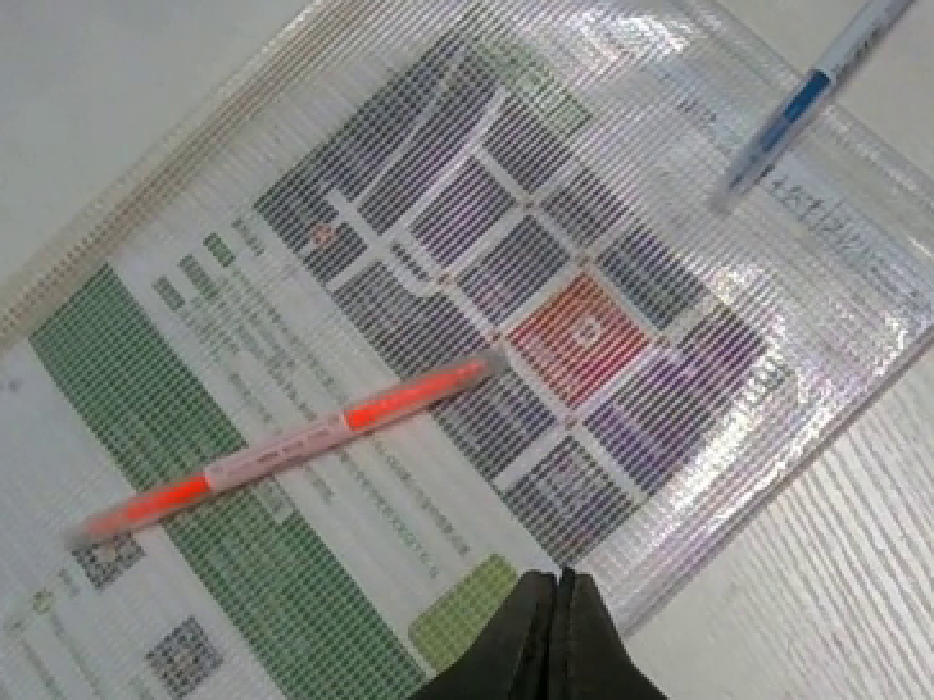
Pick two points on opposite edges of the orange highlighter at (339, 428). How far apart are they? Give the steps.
Actual size ≈ 15.5 cm
Edge pixels: (71, 539), (505, 360)
Size in the image = sqrt((505 - 71)^2 + (539 - 360)^2) = 469 px
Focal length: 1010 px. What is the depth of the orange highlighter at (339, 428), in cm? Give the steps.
Depth = focal length * actual size / size in the image = 1010 * 15.5 / 469 = 33.4 cm
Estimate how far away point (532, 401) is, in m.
0.32
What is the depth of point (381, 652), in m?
0.31
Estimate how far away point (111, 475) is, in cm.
33.0
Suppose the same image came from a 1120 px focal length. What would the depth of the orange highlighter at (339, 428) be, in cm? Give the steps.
Depth = focal length * actual size / size in the image = 1120 * 15.5 / 469 = 37.0 cm
